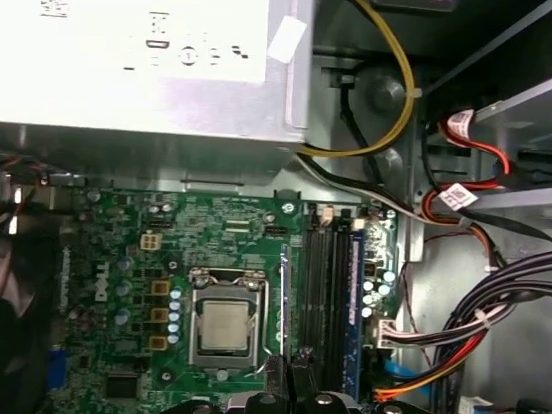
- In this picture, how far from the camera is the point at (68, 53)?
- about 12.8 centimeters
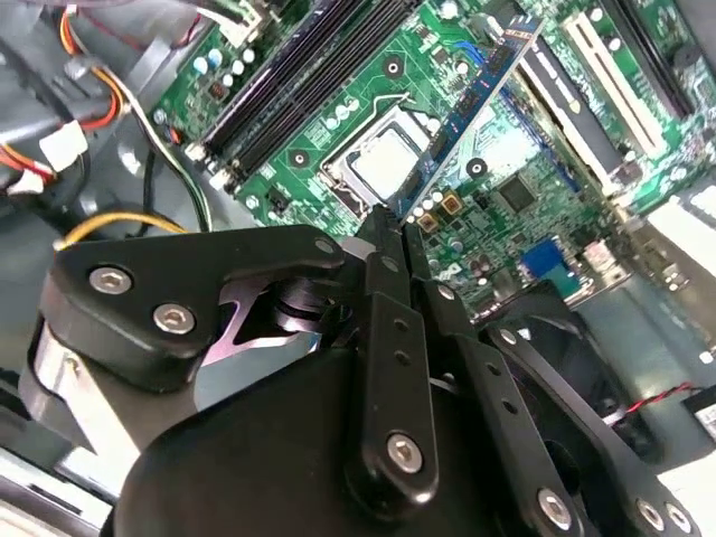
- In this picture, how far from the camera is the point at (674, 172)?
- about 25.4 centimeters
